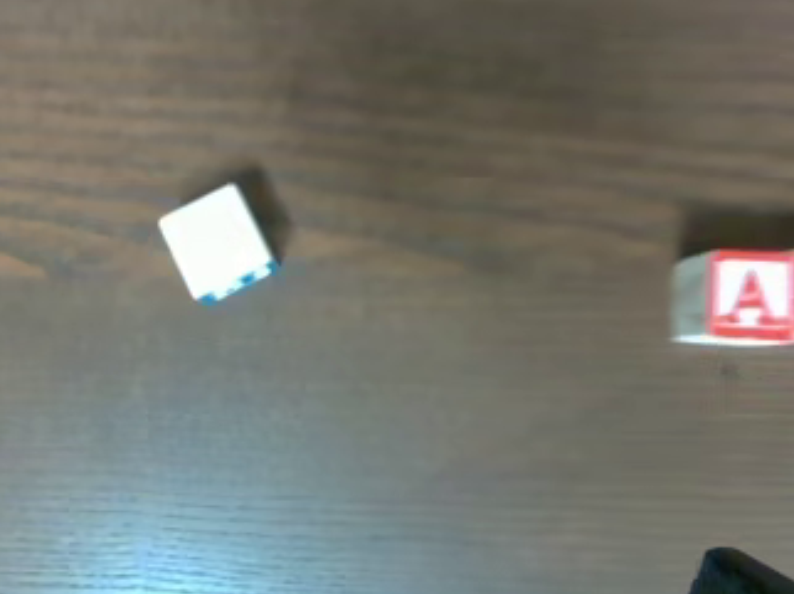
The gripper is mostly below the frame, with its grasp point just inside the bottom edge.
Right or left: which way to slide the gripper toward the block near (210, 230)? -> left
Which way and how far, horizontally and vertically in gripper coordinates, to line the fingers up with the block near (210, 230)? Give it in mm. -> left: 34 millimeters and down: 25 millimeters
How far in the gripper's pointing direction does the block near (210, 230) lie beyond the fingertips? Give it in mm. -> 187 millimeters
